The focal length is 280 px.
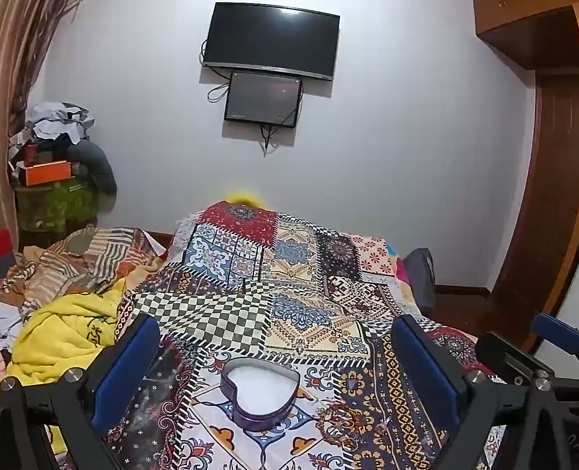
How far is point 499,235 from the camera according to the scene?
178.3 cm

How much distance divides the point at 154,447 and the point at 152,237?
92.1cm

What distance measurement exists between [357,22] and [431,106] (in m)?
0.696

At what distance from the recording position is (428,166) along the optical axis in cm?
158.3

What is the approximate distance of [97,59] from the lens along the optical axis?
1189mm

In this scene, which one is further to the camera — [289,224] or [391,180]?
[391,180]

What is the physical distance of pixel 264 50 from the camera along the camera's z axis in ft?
4.095

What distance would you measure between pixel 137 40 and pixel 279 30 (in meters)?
0.880

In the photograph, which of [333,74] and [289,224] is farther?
[333,74]

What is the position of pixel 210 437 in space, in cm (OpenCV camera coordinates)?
(-8.5, 22.6, 23.7)

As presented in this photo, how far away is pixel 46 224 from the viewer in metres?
1.084

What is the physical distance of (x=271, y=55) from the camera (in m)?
1.261

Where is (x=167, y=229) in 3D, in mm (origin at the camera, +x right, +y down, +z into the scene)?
(-774, -36, 1628)

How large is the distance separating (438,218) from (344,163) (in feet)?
2.583

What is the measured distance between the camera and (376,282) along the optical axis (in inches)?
32.19

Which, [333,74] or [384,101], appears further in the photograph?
[384,101]

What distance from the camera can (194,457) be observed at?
0.206m

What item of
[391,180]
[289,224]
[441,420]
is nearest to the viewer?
[441,420]

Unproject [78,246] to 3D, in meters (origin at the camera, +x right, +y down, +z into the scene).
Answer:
(-0.846, 0.044, 0.872)

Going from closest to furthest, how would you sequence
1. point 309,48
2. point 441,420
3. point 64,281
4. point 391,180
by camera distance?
point 441,420 < point 64,281 < point 309,48 < point 391,180

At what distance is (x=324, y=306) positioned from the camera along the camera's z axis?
56.3 centimetres

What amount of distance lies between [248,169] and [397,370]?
1361 mm

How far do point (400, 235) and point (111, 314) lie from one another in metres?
1.690
